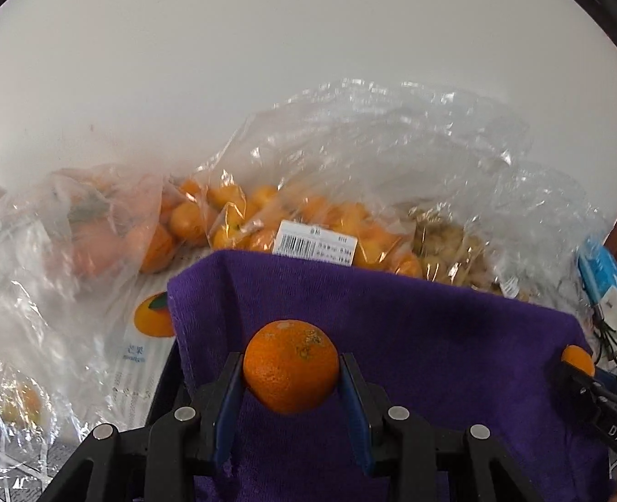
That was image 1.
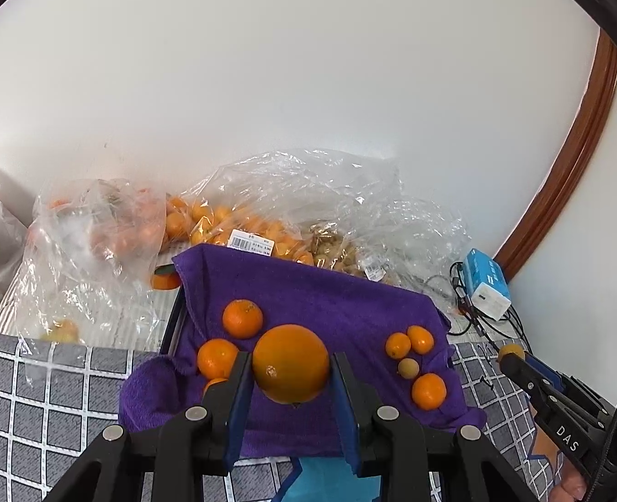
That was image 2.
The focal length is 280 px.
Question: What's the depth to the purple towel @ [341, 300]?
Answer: roughly 35.8 centimetres

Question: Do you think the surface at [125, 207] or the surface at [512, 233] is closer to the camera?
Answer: the surface at [125, 207]

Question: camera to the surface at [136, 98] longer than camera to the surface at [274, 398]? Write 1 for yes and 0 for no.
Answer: 1

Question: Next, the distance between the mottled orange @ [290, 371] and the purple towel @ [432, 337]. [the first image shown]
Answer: roughly 12.4 centimetres

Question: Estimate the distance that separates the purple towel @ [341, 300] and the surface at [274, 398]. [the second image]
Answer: roughly 26.1 centimetres

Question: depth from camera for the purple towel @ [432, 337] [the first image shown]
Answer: roughly 17.4 centimetres

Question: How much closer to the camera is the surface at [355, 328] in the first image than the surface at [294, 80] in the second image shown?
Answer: 15.9 centimetres

